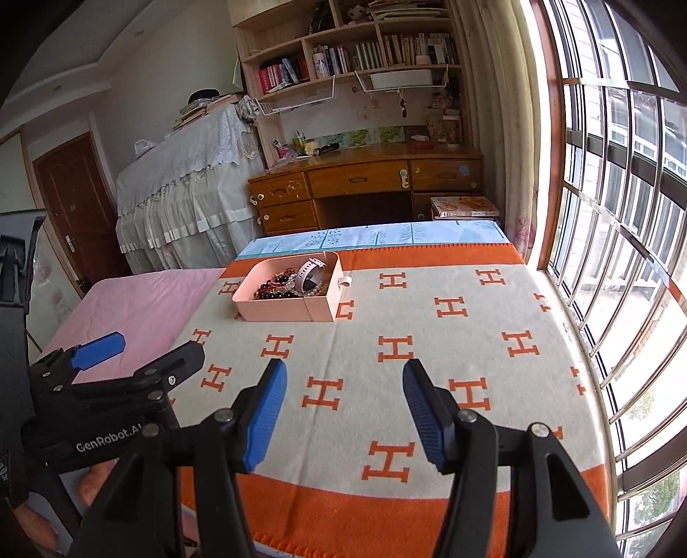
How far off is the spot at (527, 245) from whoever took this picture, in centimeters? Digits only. 68.0
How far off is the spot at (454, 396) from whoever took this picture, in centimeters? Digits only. 25.9
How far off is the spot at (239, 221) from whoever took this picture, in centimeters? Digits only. 137.2
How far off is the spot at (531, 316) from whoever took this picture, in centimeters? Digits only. 31.4
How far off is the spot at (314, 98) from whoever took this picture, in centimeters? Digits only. 130.4
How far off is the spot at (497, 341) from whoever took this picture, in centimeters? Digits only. 30.1
